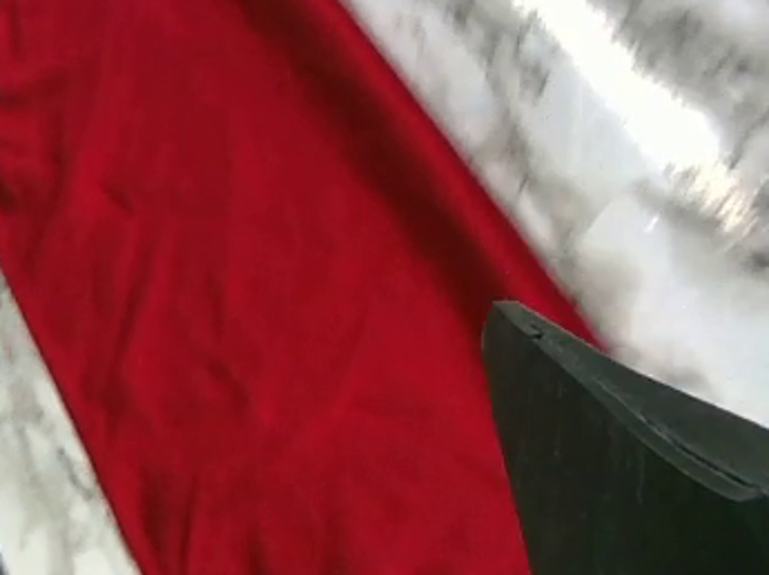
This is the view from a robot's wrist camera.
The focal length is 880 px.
* **lateral correction for the red fabric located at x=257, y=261 (inches; use signs: + is right):** 0.1
* **end effector to the red fabric axial (inches):** 6.0
